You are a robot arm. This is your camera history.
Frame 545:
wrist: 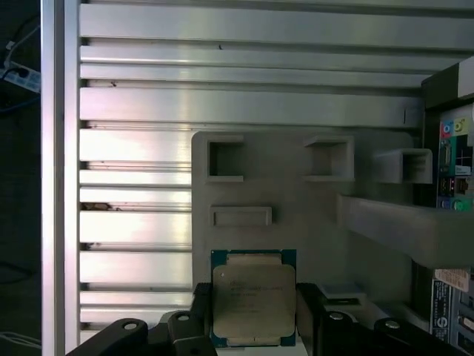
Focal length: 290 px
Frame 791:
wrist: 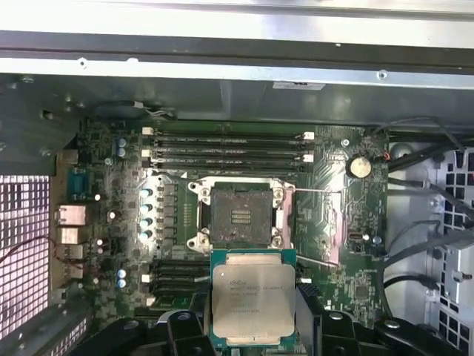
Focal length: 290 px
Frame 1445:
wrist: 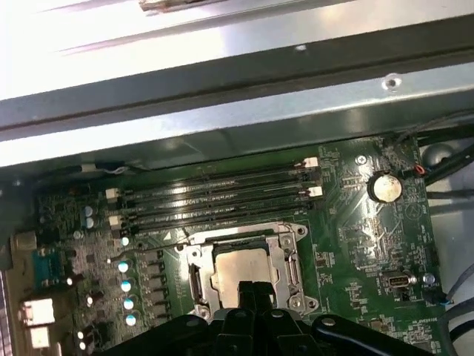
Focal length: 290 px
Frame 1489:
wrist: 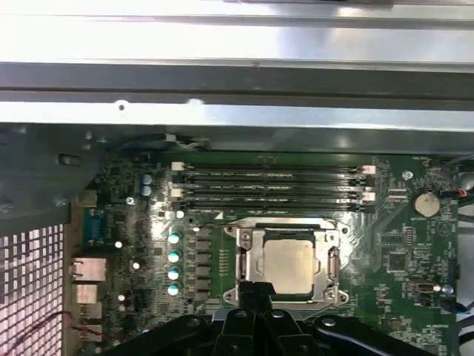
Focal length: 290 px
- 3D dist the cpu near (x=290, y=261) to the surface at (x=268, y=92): 17.3cm
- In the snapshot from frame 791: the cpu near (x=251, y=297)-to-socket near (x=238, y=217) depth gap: 13.1cm
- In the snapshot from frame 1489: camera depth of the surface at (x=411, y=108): 9.4cm
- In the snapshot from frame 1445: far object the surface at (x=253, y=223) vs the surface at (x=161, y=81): the surface at (x=253, y=223)
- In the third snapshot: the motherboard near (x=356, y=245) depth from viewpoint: 22.2cm
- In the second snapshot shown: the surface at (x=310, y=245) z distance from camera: 28.8cm
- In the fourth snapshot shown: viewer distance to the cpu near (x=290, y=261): 23.5cm
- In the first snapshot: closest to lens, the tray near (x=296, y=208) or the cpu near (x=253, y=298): the cpu
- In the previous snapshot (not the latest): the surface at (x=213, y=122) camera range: 8.0cm
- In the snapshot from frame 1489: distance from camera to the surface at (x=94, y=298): 21.5cm
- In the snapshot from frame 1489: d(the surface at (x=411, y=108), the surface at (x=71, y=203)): 21.6cm
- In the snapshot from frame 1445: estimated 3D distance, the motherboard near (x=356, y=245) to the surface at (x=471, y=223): 9.7cm
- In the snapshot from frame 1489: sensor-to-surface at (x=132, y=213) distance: 24.3cm
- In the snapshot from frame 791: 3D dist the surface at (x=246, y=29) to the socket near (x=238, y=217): 19.4cm
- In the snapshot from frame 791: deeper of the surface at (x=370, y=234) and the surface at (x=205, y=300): the surface at (x=370, y=234)
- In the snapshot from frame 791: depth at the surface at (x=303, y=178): 28.7cm
